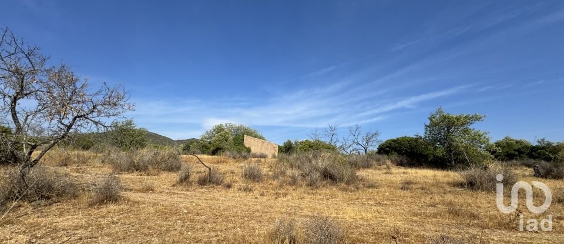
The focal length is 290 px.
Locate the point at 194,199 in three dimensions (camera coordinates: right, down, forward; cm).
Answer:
(-233, 206, 773)

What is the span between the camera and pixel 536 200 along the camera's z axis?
7902 mm

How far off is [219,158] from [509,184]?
53.5 ft

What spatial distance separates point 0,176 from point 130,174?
572cm

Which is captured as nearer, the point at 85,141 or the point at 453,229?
the point at 453,229

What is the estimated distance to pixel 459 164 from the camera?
18.1 m

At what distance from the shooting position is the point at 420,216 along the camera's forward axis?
627 cm

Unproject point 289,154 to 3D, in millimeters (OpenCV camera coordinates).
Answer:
(518, 2322, 20531)

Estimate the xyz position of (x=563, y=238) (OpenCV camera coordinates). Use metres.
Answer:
(4.52, 1.86, 4.66)

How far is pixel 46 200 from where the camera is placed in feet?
21.7

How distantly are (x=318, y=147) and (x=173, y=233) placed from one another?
55.3ft

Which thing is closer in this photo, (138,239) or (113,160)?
(138,239)

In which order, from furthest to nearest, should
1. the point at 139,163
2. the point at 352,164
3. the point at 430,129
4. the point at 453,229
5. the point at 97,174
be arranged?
the point at 430,129
the point at 352,164
the point at 139,163
the point at 97,174
the point at 453,229

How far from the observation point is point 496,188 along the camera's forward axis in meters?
9.32

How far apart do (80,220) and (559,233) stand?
838 cm

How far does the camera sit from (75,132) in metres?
7.15

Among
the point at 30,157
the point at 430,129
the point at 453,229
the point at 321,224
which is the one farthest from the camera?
the point at 430,129

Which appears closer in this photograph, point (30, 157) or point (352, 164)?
point (30, 157)

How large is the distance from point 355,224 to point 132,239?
375 centimetres

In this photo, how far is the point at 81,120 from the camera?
23.6 ft

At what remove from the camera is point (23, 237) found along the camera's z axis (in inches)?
171

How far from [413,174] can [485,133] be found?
731 cm

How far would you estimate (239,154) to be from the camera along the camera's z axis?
2302 centimetres
